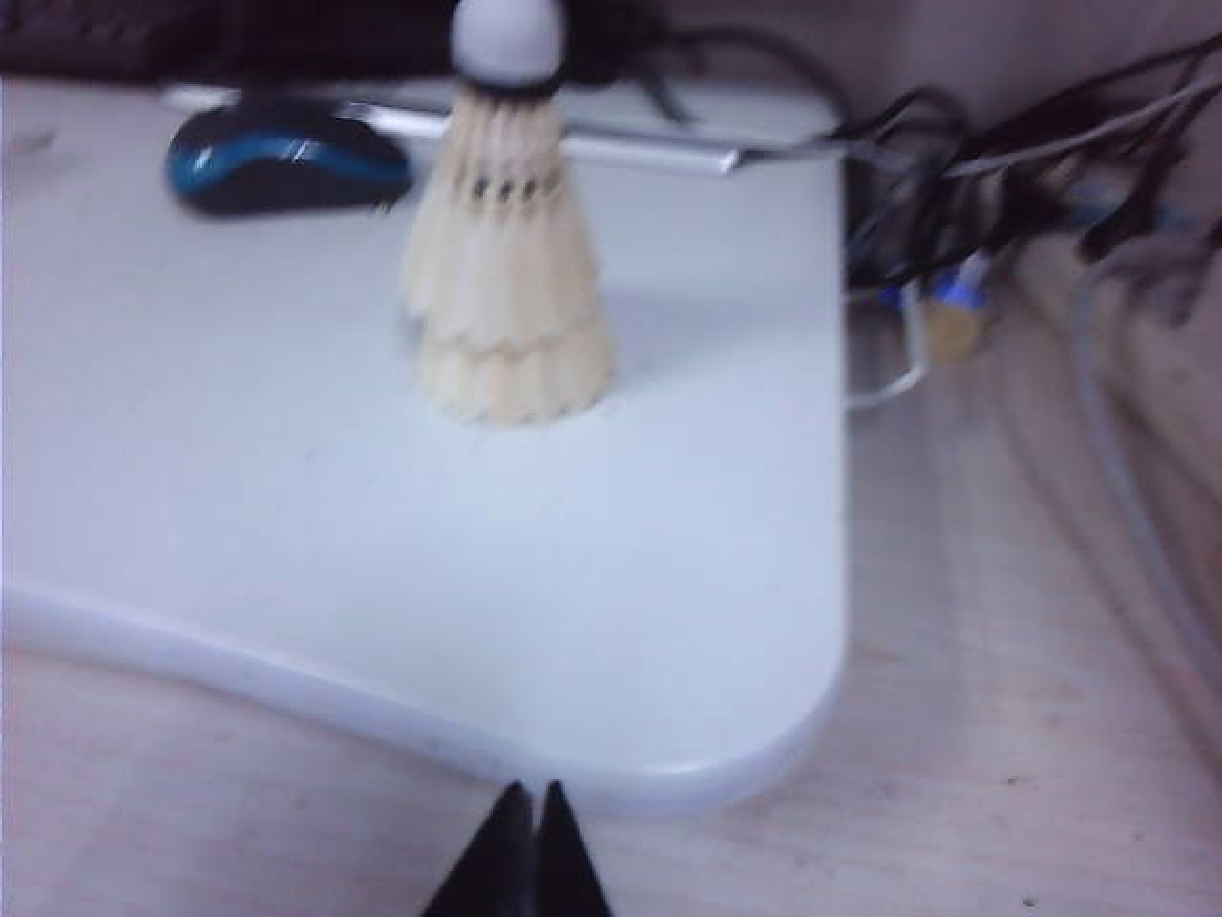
- the blue-black mouse breadth: 46 millimetres
- the blue-black mouse depth estimate: 342 millimetres
